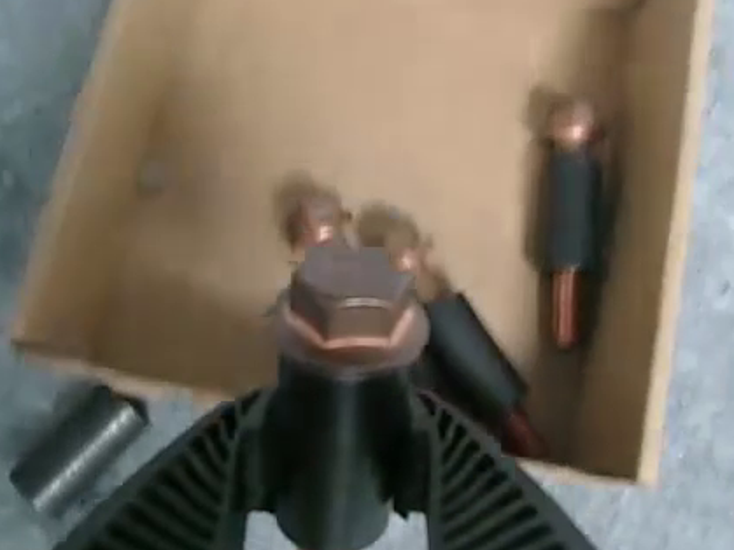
1. With the black sleeve at (335, 461) as zero, what's the depth of the surface at (494, 321)?
~13.1cm.
2. What's the camera's distance to the surface at (435, 370)?
~22.3cm.
3. distance camera the surface at (403, 465)
~11.4cm.
4. What's the distance from my viewpoint to the surface at (333, 380)?
~9.8cm.
5. Taking 24cm as the threshold, is the surface at (281, 438) beyond it from the camera? Yes or no?
No.
6. For this image, is the surface at (307, 104) less than 62cm away from the camera? Yes or no?
Yes.
7. How far into the scene is the surface at (433, 373), counting from the camera?
~22.2cm.
